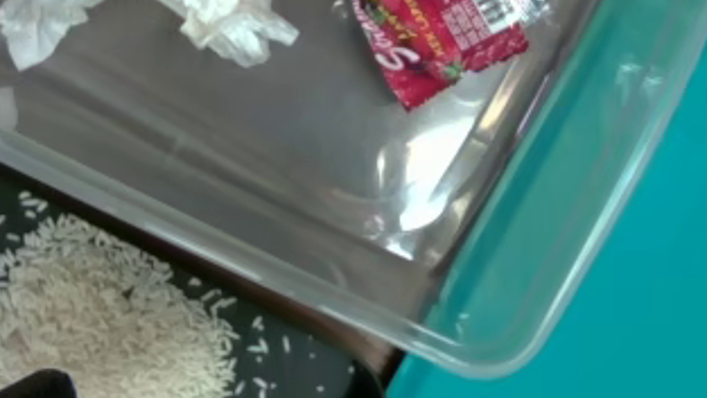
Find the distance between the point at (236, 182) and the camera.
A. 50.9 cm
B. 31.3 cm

B. 31.3 cm

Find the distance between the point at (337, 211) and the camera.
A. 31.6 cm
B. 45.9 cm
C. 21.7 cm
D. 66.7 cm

A. 31.6 cm

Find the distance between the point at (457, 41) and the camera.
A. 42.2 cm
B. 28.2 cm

B. 28.2 cm

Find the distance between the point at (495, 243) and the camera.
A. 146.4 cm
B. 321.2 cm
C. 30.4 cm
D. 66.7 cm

C. 30.4 cm

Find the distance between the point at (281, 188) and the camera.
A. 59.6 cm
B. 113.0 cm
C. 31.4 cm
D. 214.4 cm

C. 31.4 cm

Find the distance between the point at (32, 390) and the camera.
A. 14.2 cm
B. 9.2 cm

B. 9.2 cm

